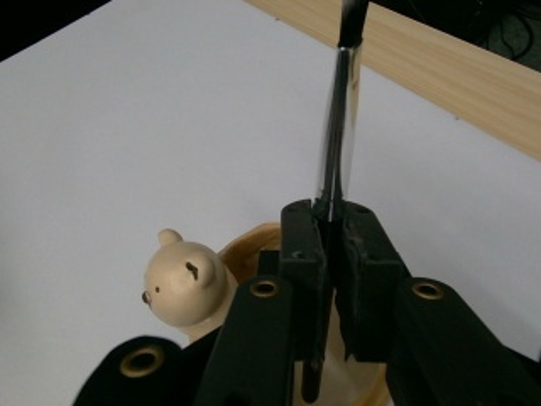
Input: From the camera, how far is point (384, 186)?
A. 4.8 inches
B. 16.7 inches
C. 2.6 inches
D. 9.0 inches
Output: D
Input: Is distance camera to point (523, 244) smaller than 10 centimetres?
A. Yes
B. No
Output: B
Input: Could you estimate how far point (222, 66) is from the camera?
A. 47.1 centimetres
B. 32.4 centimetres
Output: B
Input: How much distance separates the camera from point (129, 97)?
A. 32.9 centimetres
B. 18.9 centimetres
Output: A
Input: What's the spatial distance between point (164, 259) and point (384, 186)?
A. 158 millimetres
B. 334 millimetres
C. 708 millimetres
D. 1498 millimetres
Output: A
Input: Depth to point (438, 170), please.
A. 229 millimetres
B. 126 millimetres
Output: A
